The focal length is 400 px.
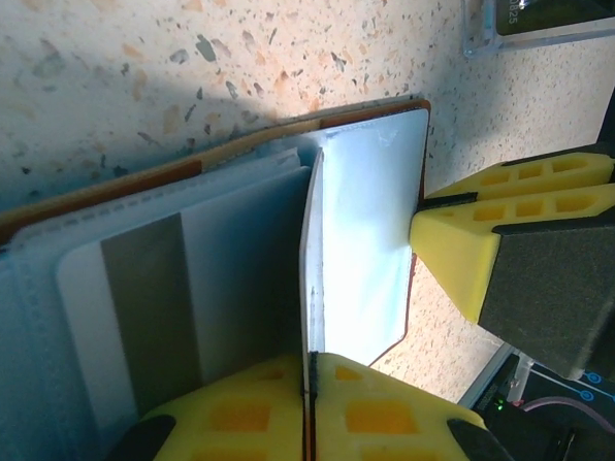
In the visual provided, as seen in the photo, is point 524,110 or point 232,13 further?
point 524,110

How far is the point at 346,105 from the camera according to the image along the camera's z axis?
111 mm

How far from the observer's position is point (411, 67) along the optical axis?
0.427ft

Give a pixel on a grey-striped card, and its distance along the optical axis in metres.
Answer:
[139, 310], 0.069 metres

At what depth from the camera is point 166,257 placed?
7.1 cm

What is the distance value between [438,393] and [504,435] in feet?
0.556

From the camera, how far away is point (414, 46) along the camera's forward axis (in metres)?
0.127

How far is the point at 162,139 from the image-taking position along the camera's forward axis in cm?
7.4

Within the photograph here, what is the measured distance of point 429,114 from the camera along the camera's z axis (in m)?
0.147

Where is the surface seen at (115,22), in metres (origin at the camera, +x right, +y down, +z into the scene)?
(-0.030, -0.033, 0.062)

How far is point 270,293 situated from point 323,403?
0.034 metres

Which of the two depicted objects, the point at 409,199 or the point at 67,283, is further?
the point at 409,199

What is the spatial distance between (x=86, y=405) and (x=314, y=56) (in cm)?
8.6

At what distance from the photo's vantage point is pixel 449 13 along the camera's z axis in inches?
5.42

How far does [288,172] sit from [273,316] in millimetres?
35

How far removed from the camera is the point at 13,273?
53 millimetres

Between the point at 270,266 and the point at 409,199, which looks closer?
the point at 270,266

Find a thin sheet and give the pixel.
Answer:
(312,249)

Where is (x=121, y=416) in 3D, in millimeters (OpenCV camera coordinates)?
(-33, 33, 71)
